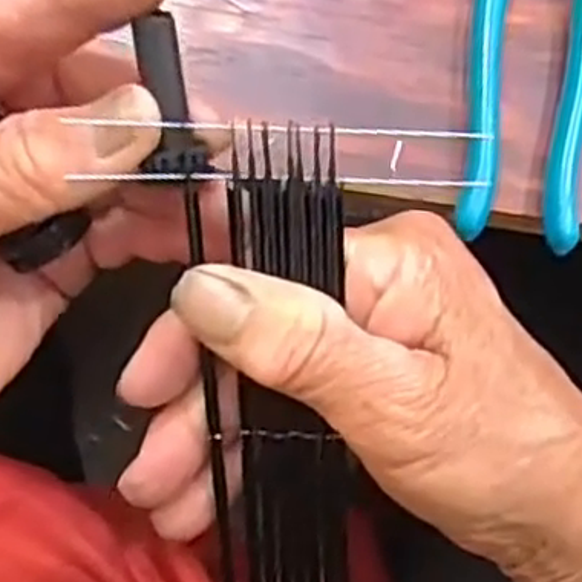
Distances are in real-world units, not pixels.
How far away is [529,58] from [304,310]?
0.431 ft

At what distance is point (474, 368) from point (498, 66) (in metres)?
0.115

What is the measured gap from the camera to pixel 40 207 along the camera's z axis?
0.229 meters

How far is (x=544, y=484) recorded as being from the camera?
225mm

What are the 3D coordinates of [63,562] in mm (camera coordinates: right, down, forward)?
(-111, 134, 485)

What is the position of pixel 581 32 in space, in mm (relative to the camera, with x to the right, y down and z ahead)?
(90, -79, 300)

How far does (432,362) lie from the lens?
0.221 metres

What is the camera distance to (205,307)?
0.751 feet

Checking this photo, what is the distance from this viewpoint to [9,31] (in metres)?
0.232

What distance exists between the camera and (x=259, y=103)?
0.996 ft

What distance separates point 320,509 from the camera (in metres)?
0.267

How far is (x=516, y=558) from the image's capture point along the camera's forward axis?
0.249 m

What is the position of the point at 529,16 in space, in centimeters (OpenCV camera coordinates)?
(7.6, -8.7, 31.2)

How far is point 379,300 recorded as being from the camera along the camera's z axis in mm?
235
